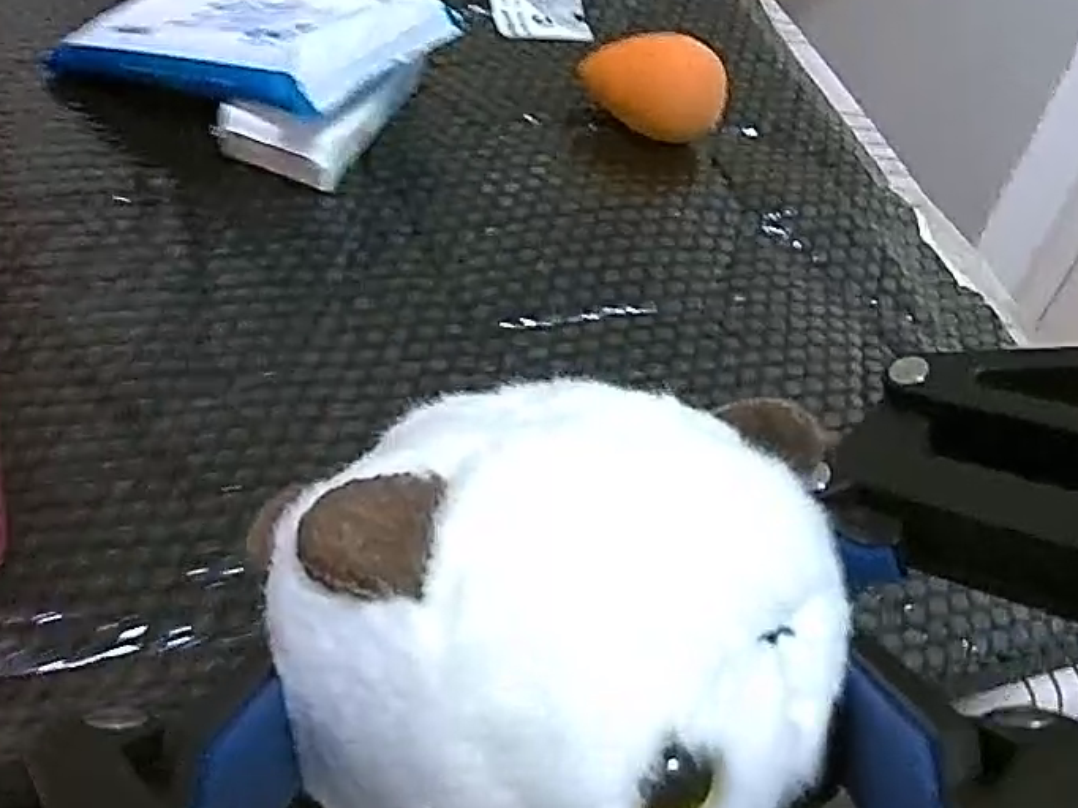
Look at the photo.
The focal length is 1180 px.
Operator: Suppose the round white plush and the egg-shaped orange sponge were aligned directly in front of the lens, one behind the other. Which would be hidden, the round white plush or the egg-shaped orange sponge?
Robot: the egg-shaped orange sponge
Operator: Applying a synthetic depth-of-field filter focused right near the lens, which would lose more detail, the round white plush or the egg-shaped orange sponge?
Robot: the egg-shaped orange sponge
